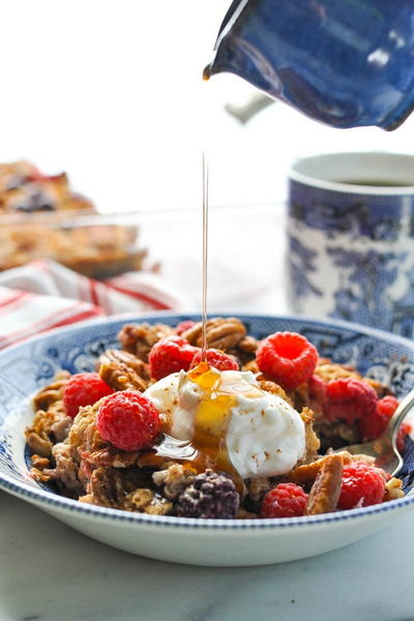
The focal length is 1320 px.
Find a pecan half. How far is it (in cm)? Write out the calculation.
Location: (217, 333)
Edge pixels: (181, 335), (245, 331)
Apparent size = √((245 - 181)² + (335 - 331)²) = 64 px
Physical size ≈ 2.7 cm
Depth = focal length · physical size / apparent size = 1320 · 2.7 / 64 = 55.7 cm
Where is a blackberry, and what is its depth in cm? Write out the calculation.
Location: (209, 497)
Edge pixels: (177, 503), (237, 493)
Apparent size = √((237 - 177)² + (503 - 493)²) = 61 px
Physical size ≈ 2.1 cm
Depth = focal length · physical size / apparent size = 1320 · 2.1 / 61 = 45.4 cm
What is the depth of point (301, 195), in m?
0.675
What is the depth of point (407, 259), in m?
0.661
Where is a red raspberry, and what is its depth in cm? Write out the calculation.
Location: (128, 420)
Edge pixels: (99, 407), (157, 434)
Apparent size = √((157 - 99)² + (434 - 407)²) = 64 px
Physical size ≈ 2.3 cm
Depth = focal length · physical size / apparent size = 1320 · 2.3 / 64 = 47.4 cm
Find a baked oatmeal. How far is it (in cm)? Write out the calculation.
Location: (212, 426)
Edge pixels: (32, 423), (408, 430)
Apparent size = √((408 - 32)² + (430 - 423)²) = 376 px
Physical size ≈ 14.0 cm
Depth = focal length · physical size / apparent size = 1320 · 14.0 / 376 = 49.1 cm
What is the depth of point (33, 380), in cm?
57.2
